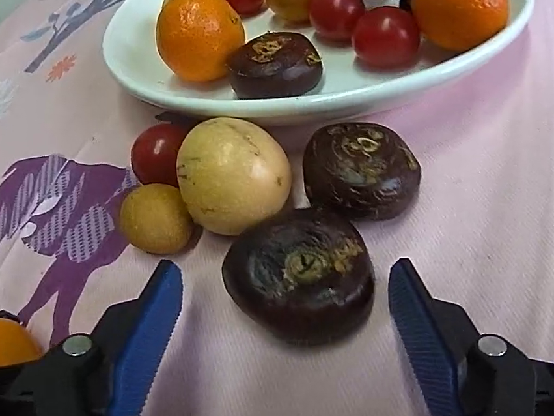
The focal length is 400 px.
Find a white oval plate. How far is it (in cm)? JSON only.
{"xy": [347, 92], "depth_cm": 13.4}
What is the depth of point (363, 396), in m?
0.103
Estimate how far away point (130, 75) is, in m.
0.181
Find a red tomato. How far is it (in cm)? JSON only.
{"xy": [387, 38], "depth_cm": 16.7}
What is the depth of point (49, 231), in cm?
17.6
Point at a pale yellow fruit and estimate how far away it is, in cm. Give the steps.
Pixel: (232, 171)
Opposite edges: (204, 122), (258, 222)
Size in the image = sqrt((258 - 204)**2 + (222 - 122)**2) = 114 px
True size ~ 3.9 cm
Depth = focal length * true size / size in the image = 400 * 3.9 / 114 = 13.7 cm
